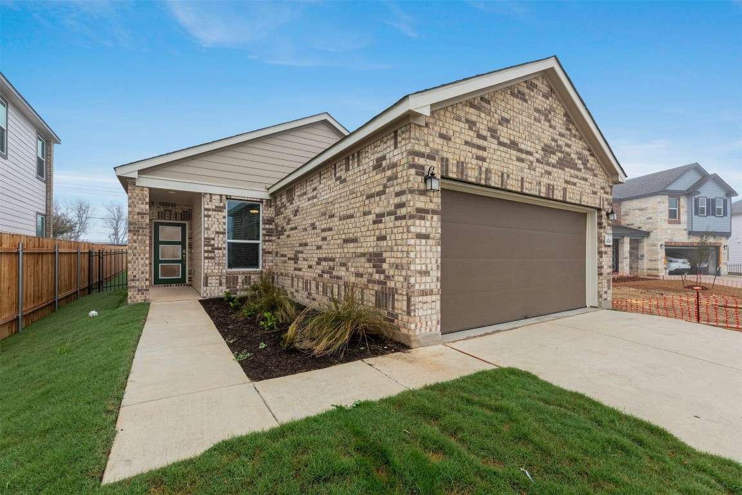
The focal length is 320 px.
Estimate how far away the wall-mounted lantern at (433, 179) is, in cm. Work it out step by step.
Edge pixels: (432, 166), (431, 192)
Physical span ≈ 37.1 cm
Span in pixels = √((432 - 431)² + (192 - 166)²) = 26 px
Distance from the camera = focal length × physical span / span in pixels = 320 × 37.1 / 26 = 456.6 cm
